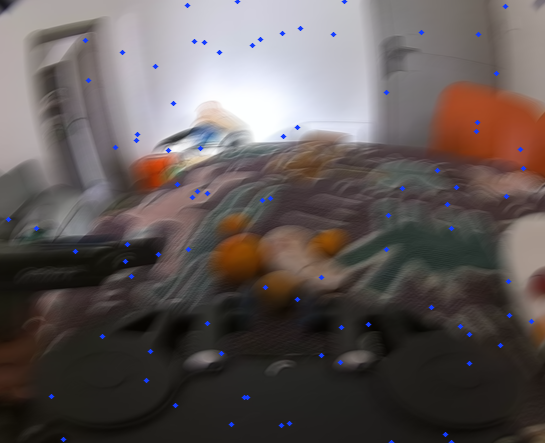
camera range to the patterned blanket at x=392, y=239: 22.7 centimetres.
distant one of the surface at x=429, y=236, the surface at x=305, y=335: The surface at x=429, y=236.
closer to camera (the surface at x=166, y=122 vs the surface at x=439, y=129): The surface at x=439, y=129.
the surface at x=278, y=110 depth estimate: 168.7 centimetres.
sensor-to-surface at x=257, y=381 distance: 5.0 centimetres.
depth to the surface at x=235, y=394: 4.5 centimetres.
